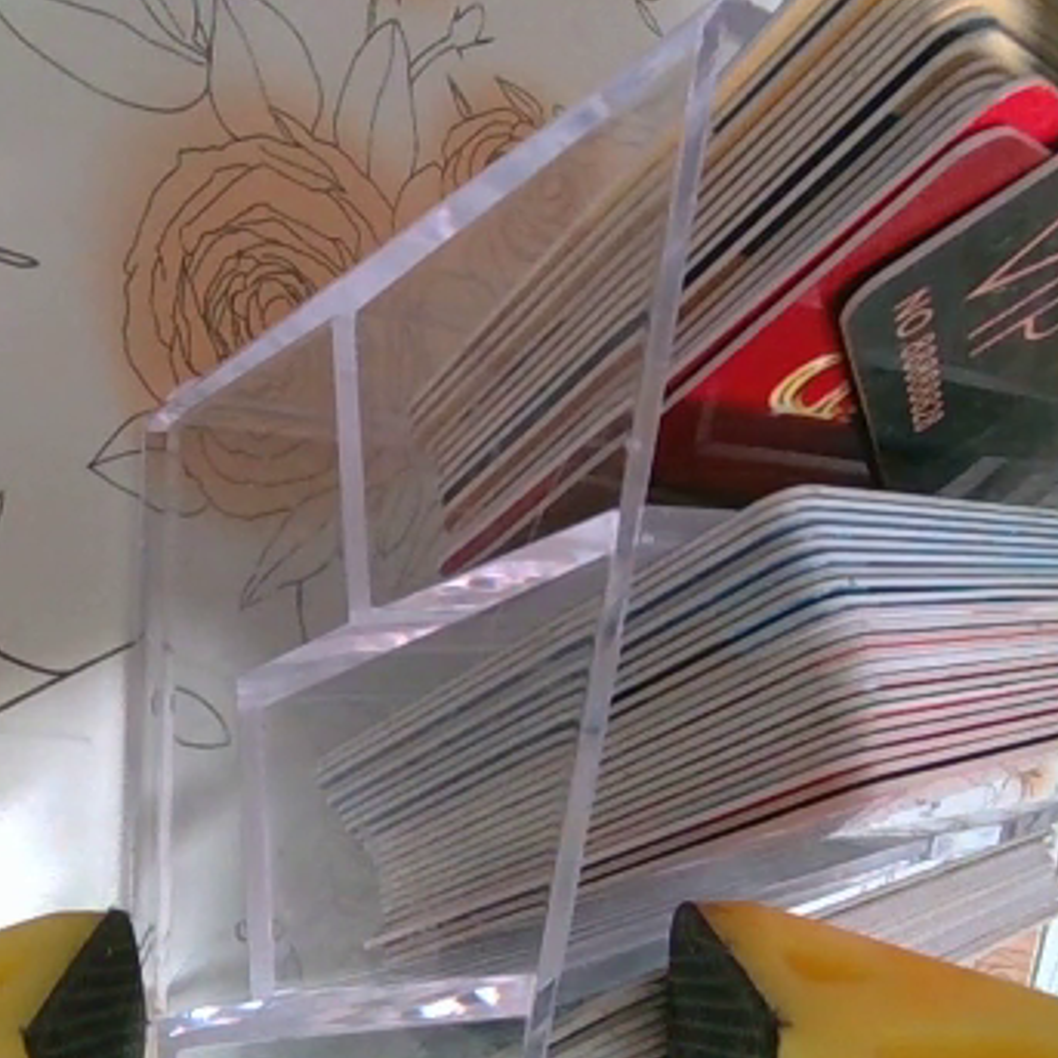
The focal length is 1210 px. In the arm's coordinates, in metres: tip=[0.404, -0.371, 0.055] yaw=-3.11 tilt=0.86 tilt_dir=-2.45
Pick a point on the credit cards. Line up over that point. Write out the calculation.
Credit cards: pixel (828, 683)
Where the gripper would land: (397, 966)
Error right in the image ~ 0.012 m
Error up in the image ~ 0.023 m
Image right, in the arm's axes = (cos(yaw), sin(yaw)) = (cos(-3.11), sin(-3.11)) = (-1.000, -0.032)
Image up, in the arm's axes = (-sin(yaw), cos(yaw)) = (0.032, -1.000)
Move = error right * image right + error up * image up = 0.012 * (-1.000, -0.032) + 0.023 * (0.032, -1.000) = (-0.011, -0.023) m
Target = tip + move = (0.404, -0.371) + (-0.011, -0.023) = (0.393, -0.394) m
Distance to move = sqrt((-0.011)**2 + (-0.023)**2) = 0.025 m
Lined up before moving (within 0.02 m)? 0.025 >= 0.02, so no
